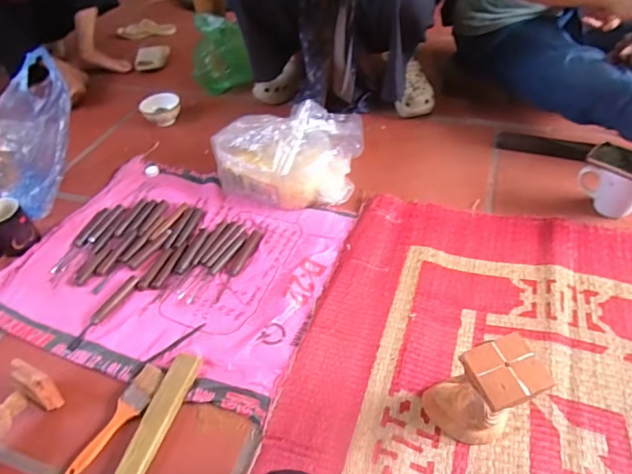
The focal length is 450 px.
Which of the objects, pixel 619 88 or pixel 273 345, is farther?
pixel 619 88

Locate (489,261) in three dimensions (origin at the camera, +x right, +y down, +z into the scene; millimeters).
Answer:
(319, 46, 821)

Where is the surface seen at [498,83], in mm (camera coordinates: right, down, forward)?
(465, -391, 1138)

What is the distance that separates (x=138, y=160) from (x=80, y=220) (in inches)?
8.74

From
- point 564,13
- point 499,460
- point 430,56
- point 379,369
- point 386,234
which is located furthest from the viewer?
point 430,56

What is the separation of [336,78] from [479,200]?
47.5cm

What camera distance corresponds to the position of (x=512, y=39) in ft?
3.463

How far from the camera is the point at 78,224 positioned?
94.7 cm

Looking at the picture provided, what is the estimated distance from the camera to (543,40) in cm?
105.0

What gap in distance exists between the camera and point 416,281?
78.3cm

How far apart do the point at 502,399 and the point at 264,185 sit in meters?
0.609

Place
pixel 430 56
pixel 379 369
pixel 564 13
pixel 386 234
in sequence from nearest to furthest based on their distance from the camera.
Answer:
1. pixel 379 369
2. pixel 386 234
3. pixel 564 13
4. pixel 430 56

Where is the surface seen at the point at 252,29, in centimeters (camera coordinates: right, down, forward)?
(-14.2, -45.9, 98.9)

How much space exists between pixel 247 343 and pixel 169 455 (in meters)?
0.192

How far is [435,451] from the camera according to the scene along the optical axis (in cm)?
59.6

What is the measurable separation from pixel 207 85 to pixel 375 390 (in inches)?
38.95

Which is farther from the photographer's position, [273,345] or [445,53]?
[445,53]

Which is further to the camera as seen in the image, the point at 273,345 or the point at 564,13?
the point at 564,13

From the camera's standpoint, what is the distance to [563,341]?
0.696m

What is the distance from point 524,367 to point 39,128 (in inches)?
40.18

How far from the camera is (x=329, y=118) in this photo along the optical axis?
3.198 ft

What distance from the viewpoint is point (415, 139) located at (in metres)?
1.107

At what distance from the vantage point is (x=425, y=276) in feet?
2.593
